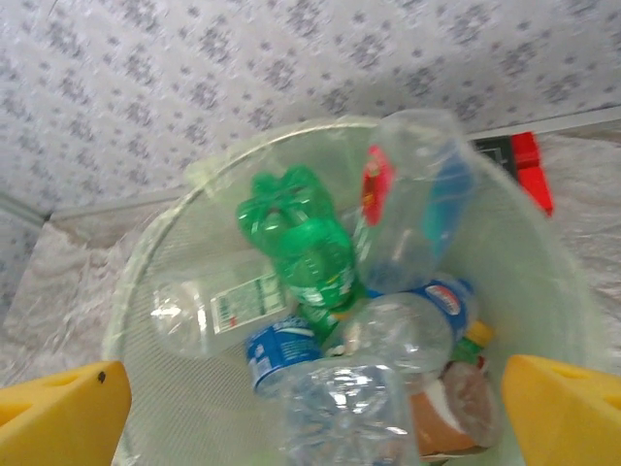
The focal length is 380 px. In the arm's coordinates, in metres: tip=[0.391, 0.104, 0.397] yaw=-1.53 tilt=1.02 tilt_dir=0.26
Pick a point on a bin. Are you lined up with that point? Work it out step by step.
Bin: pixel (294, 130)
Where the gripper would land if lowered straight down: (382, 411)
Offset right in the image: about -0.043 m
Offset up in the image: about 0.184 m
Image right, in the arm's axes = (cos(yaw), sin(yaw)) = (cos(-1.53), sin(-1.53)) = (0.041, -0.999)
Image up, in the arm's axes = (-sin(yaw), cos(yaw)) = (0.999, 0.041)
Move = offset right * image right + offset up * image up = -0.043 * (0.041, -0.999) + 0.184 * (0.999, 0.041) = (0.182, 0.051) m
Target = tip + move = (0.391, 0.104) + (0.182, 0.051) = (0.573, 0.155) m
Length of the move = sqrt(0.182^2 + 0.051^2) = 0.189 m
Lined up (within 0.02 m)? 0.189 >= 0.02, so no
